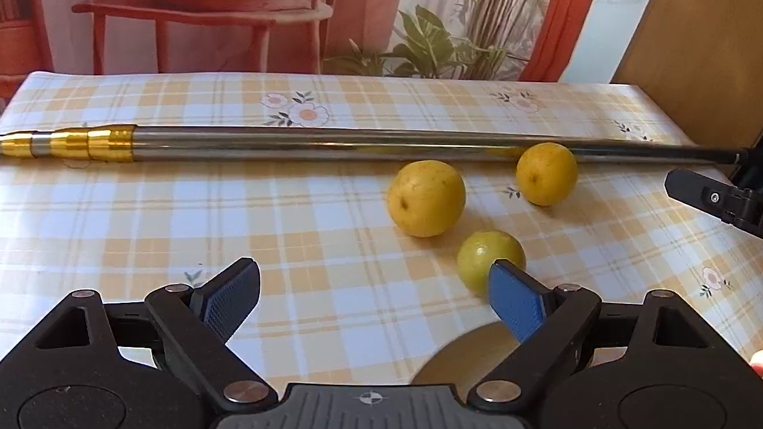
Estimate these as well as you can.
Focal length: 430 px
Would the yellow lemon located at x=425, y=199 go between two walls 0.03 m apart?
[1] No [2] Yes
1
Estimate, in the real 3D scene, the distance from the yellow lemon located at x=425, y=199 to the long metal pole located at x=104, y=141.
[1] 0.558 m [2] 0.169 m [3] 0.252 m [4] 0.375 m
3
